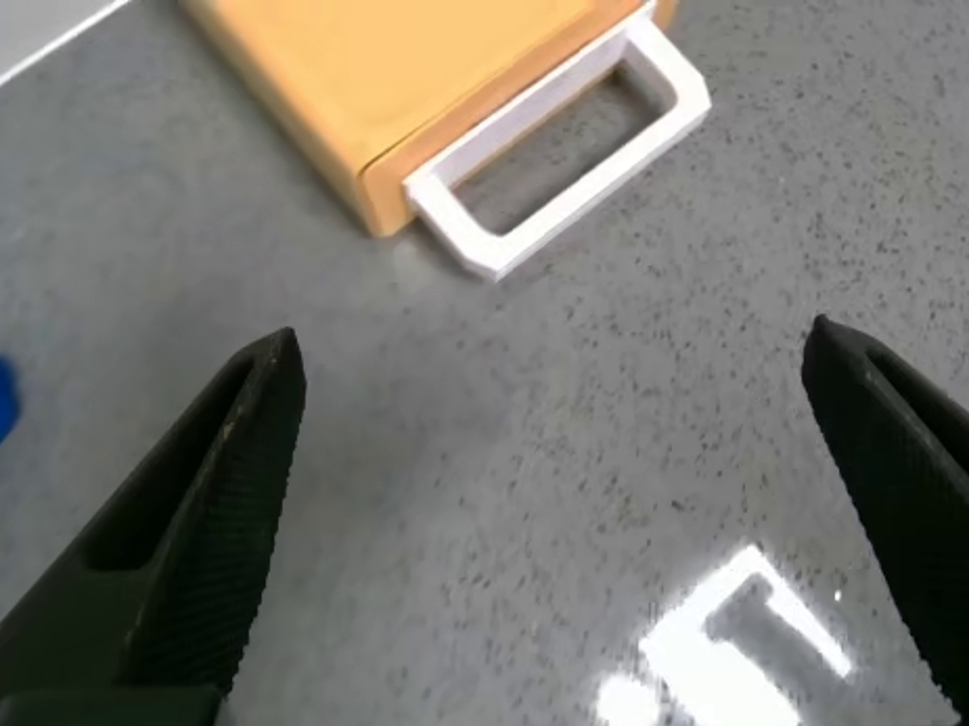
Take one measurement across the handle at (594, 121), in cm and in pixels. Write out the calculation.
Real size: about 14.7 cm
Opposite edges: (440, 237), (681, 57)
Size in pixels = sqrt((681 - 440)^2 + (237 - 57)^2) = 301 px
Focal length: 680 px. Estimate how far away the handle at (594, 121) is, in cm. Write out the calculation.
Depth = focal length * real size / size in pixels = 680 * 14.7 / 301 = 33.2 cm
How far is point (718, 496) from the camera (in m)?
0.325
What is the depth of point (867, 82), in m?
0.369
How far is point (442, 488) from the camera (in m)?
0.324
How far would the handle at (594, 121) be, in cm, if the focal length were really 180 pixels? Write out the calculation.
Depth = focal length * real size / size in pixels = 180 * 14.7 / 301 = 8.8 cm
